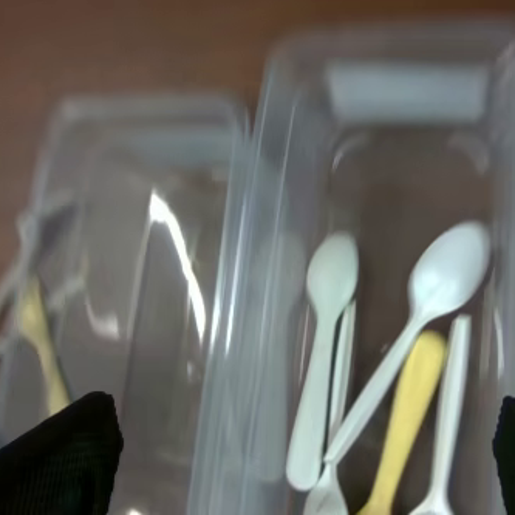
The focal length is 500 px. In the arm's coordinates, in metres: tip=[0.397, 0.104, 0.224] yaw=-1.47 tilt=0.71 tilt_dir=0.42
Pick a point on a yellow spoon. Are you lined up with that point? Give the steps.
Yellow spoon: at (422, 367)
Spot straight below the gripper: (405, 377)
Offset right in the picture ≈ 0.011 m
Offset up in the picture ≈ 0.006 m
Picture right, in the arm's axes = (cos(yaw), sin(yaw)) = (cos(-1.47), sin(-1.47)) = (0.101, -0.995)
Picture up, in the arm's axes = (-sin(yaw), cos(yaw)) = (0.995, 0.101)
Move = offset right · picture right + offset up · picture up = 0.011 · (0.101, -0.995) + 0.006 · (0.995, 0.101) = (0.007, -0.010) m
New position = tip + move = (0.397, 0.104) + (0.007, -0.010) = (0.404, 0.094) m
Length of the move = √(0.007² + (-0.010)²) = 0.012 m
Lined up (within 0.02 m)? 0.012 < 0.02, so yes
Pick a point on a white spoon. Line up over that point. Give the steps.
White spoon: at (450, 269)
Spot straight below the gripper: (405, 377)
Offset right in the picture ≈ 0.030 m
Offset up in the picture ≈ 0.064 m
Picture right, in the arm's axes = (cos(yaw), sin(yaw)) = (cos(-1.47), sin(-1.47)) = (0.101, -0.995)
Picture up, in the arm's axes = (-sin(yaw), cos(yaw)) = (0.995, 0.101)
Move = offset right · picture right + offset up · picture up = 0.030 · (0.101, -0.995) + 0.064 · (0.995, 0.101) = (0.067, -0.023) m
New position = tip + move = (0.397, 0.104) + (0.067, -0.023) = (0.464, 0.081) m
Length of the move = √(0.067² + (-0.023)²) = 0.071 m
Lined up before the move (within 0.02 m)? 0.071 ≥ 0.02, so no
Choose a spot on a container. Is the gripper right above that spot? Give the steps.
Container: at (398, 115)
Spot straight below the gripper: (405, 377)
Offset right in the picture ≈ 0.003 m
Offset up in the picture ≈ 0.167 m
Picture right, in the arm's axes = (cos(yaw), sin(yaw)) = (cos(-1.47), sin(-1.47)) = (0.101, -0.995)
Picture up, in the arm's axes = (-sin(yaw), cos(yaw)) = (0.995, 0.101)
Move = offset right · picture right + offset up · picture up = 0.003 · (0.101, -0.995) + 0.167 · (0.995, 0.101) = (0.166, 0.014) m
New position = tip + move = (0.397, 0.104) + (0.166, 0.014) = (0.563, 0.118) m
Length of the move = √(0.166² + 0.014²) = 0.167 m
Lined up (within 0.02 m)? 0.167 ≥ 0.02, so no
